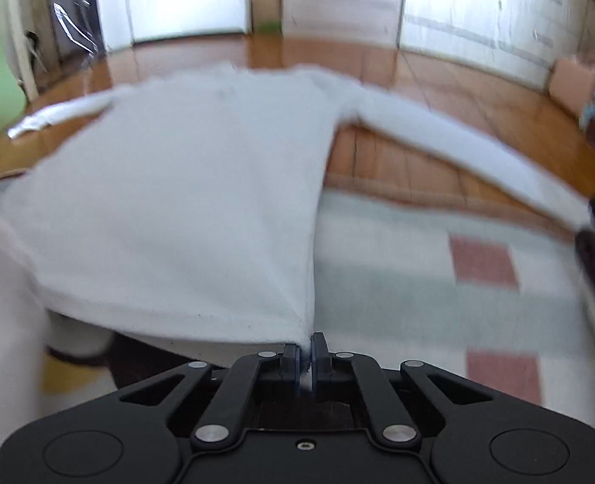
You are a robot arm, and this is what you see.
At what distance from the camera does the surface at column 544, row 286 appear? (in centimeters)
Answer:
23.6cm
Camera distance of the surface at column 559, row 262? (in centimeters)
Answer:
25.7cm
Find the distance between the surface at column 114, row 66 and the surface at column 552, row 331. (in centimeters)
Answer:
145.5cm
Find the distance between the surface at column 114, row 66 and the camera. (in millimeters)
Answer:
968mm
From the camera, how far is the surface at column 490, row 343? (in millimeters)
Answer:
202mm
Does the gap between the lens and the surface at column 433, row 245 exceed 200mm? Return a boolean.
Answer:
true
